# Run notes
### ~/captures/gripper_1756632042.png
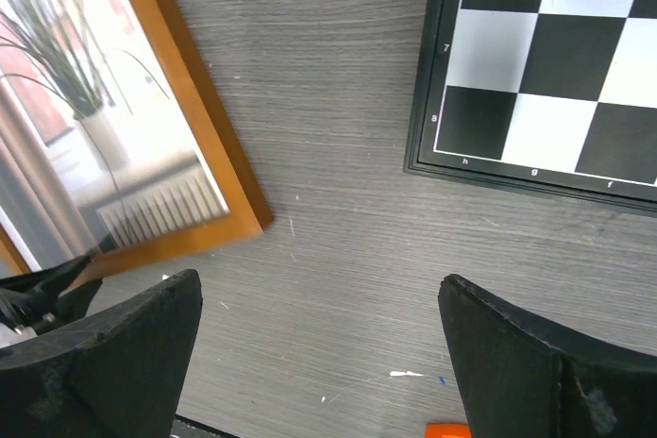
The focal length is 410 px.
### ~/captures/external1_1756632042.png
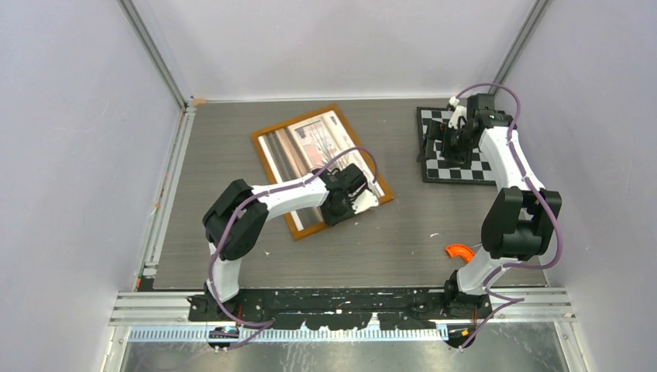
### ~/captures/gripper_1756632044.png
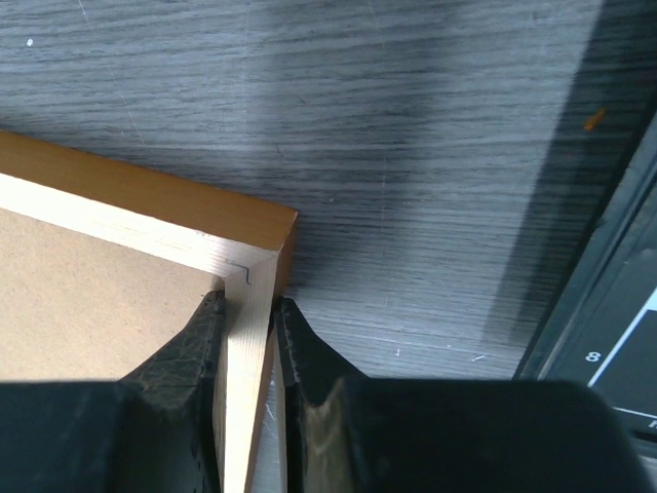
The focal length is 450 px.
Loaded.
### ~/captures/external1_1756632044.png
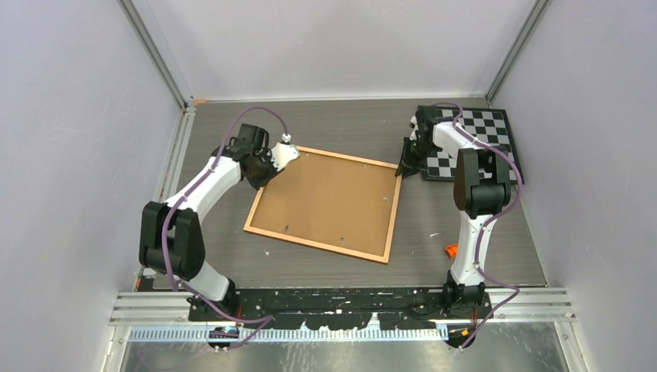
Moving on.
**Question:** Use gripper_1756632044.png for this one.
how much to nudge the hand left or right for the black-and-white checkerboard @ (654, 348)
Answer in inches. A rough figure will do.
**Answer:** 4 to the right

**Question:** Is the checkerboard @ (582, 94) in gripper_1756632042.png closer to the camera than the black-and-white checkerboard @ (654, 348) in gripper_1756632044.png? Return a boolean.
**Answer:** False

